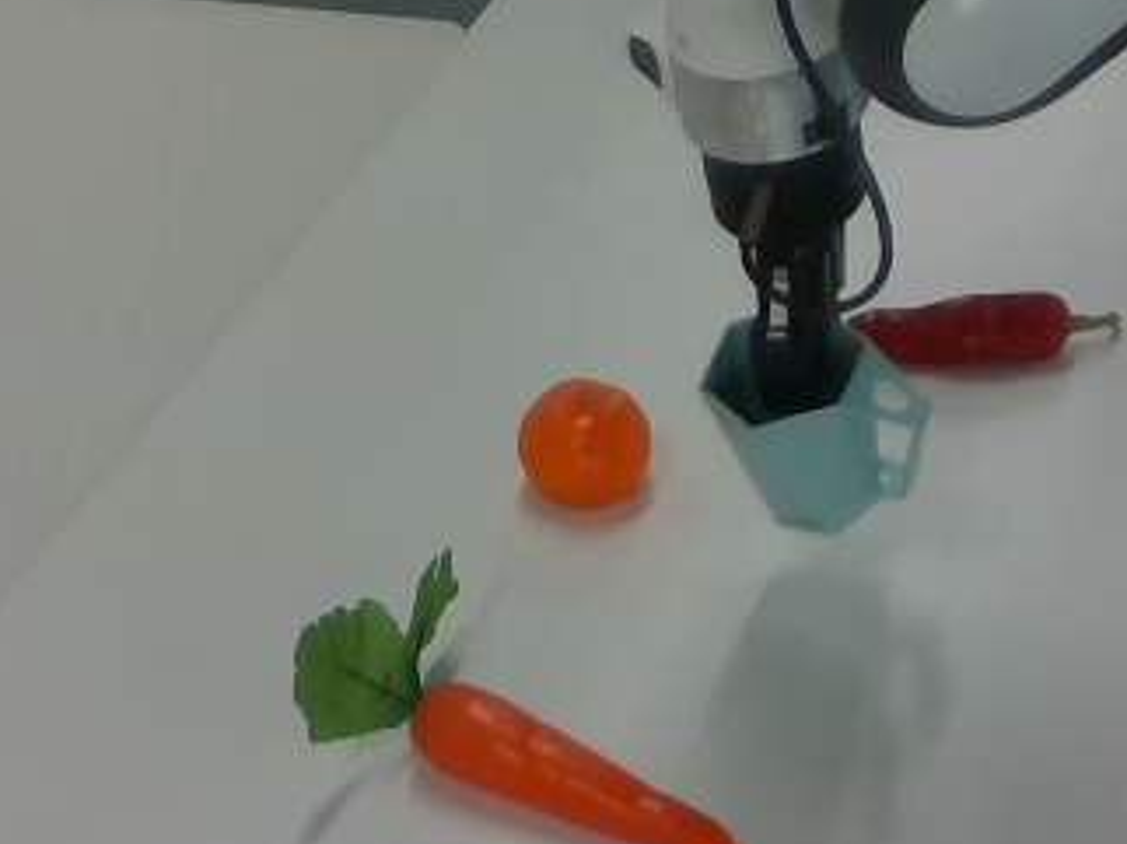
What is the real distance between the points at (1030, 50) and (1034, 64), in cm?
0.7
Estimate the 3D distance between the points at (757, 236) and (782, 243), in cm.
1.2
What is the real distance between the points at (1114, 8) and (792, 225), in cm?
21.5
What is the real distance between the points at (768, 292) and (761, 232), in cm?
3.4
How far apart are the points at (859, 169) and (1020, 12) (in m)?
0.200
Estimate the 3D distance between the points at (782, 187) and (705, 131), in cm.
4.5
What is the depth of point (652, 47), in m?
0.990
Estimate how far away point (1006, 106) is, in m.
0.827
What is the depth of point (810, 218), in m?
0.986
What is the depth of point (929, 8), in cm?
80.0
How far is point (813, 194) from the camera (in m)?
0.977
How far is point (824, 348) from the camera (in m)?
1.062
